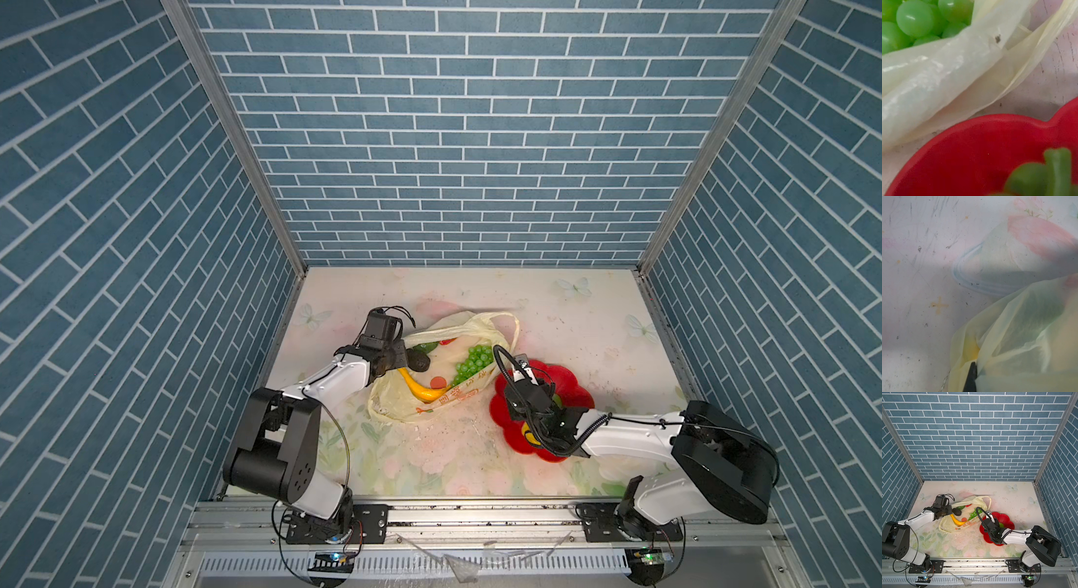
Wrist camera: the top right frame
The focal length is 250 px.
**which one closer to camera, the spot at (918,11) or the spot at (901,115)?**
The spot at (901,115).

**Guess how far the spot at (921,86) is from the lens. Measure in centimeters.**
9.6 cm.

**So how far away from us is the spot at (1012,148) in this picture (centimeters)?**
12.8 cm.

**Work out how far the spot at (1042,40) is from the camera's viewpoint. Measure in centimeters.**
13.3 cm.

**Length of the straight line joining the spot at (921,86) and the spot at (918,11) (centimeters)?**
5.9 cm.

**The spot at (913,189) is how far from the camera (centimeters)?**
11.7 cm.

**Looking at this photo, what's the depth of the spot at (1070,143) (centimeters)?**
13.0 cm.

**Kindly provide the distance between the spot at (901,115) and the spot at (913,189). Measure in centimeters.**
3.6 cm.

